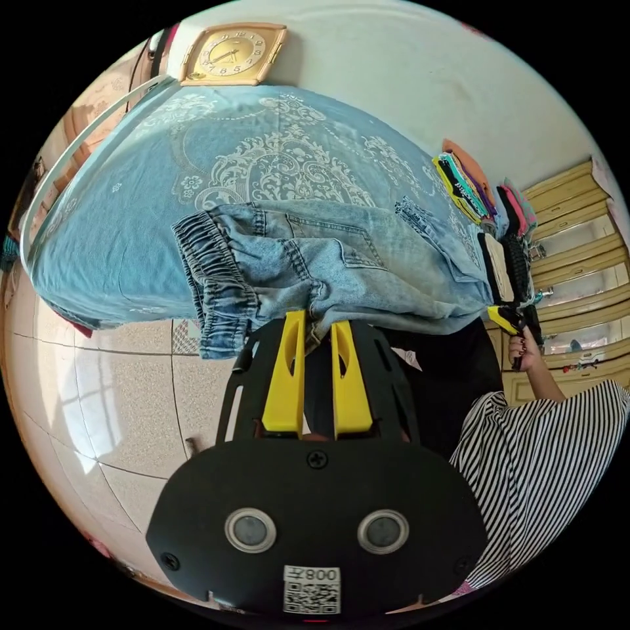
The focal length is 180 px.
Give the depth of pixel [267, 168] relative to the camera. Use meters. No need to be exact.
Depth: 0.34 m.
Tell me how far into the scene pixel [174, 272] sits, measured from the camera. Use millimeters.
Close to 252 mm.
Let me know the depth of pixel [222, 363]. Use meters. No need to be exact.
0.84 m from the camera.
